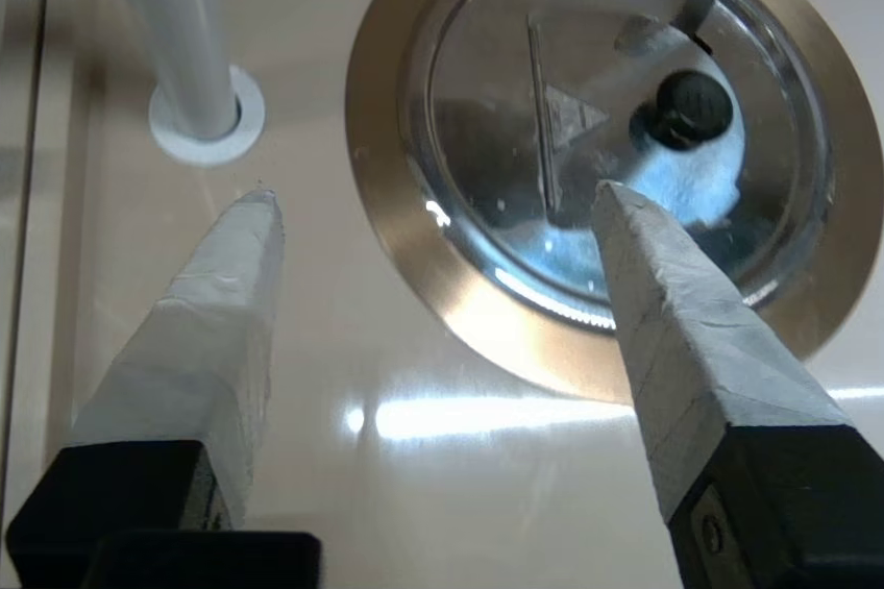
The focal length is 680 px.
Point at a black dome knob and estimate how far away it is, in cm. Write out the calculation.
Pixel: (691, 113)
Edges: (665, 145), (714, 79)
Apparent size = sqrt((714 - 665)**2 + (145 - 79)**2) = 82 px
Actual size ~ 4.4 cm
Distance from the camera = focal length * actual size / apparent size = 680 * 4.4 / 82 = 36.5 cm
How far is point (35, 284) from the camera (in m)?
0.30
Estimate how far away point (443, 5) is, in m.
0.38
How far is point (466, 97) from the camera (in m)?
0.36
